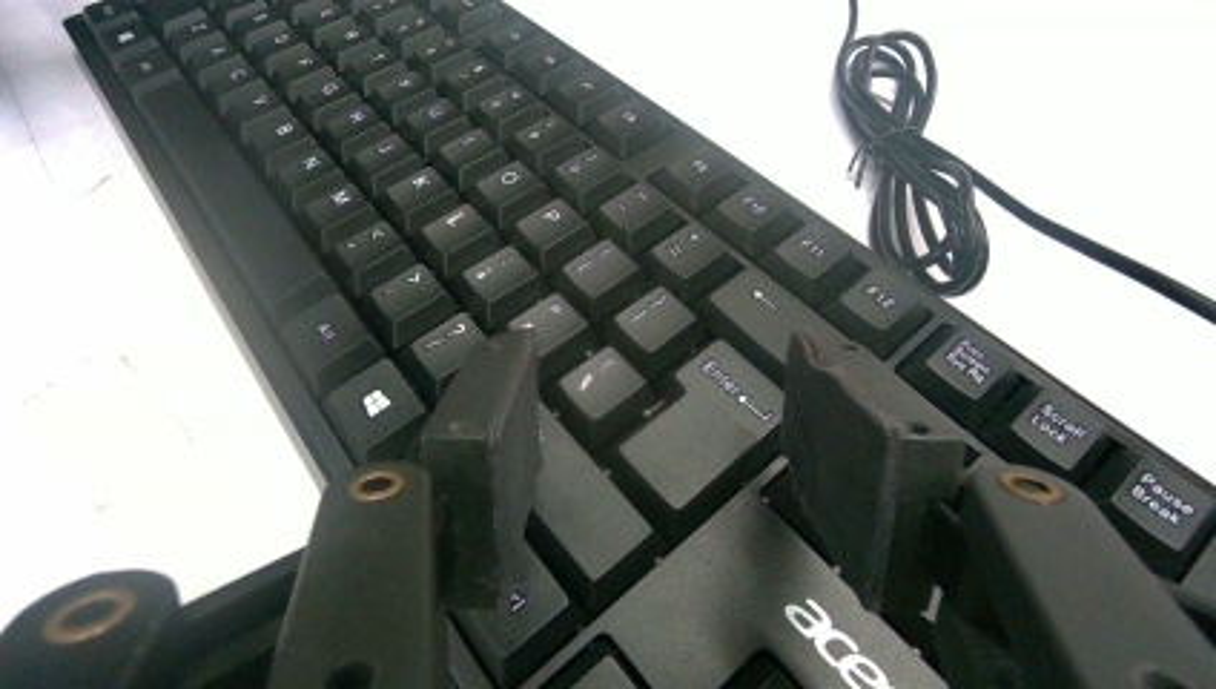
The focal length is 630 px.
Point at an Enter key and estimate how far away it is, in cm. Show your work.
Position in the image: (698, 452)
Edges: (641, 497), (760, 377)
Size in the image = √((760 − 641)² + (497 − 377)²) = 169 px
Real size ≈ 3.4 cm
Distance = focal length × real size ÷ size in the image = 630 × 3.4 ÷ 169 = 12.7 cm
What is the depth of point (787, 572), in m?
0.110
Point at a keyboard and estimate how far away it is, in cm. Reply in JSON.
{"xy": [431, 190], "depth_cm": 16.2}
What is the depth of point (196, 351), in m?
0.160
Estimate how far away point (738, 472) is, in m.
0.119
